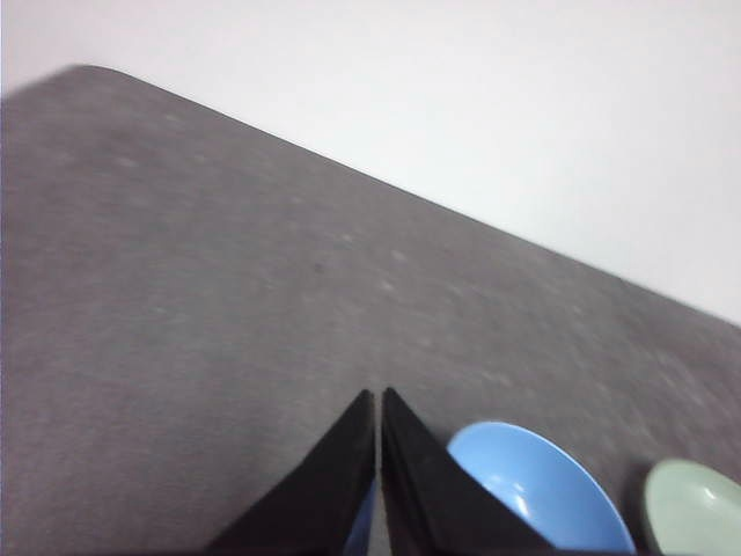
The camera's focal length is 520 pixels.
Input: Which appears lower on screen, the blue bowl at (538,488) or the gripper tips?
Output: The blue bowl at (538,488)
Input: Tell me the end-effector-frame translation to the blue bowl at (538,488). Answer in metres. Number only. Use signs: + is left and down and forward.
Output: [-0.113, 0.201, 0.196]
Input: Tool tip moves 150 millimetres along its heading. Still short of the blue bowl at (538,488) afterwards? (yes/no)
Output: Yes
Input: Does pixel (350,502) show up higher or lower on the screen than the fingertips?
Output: Lower
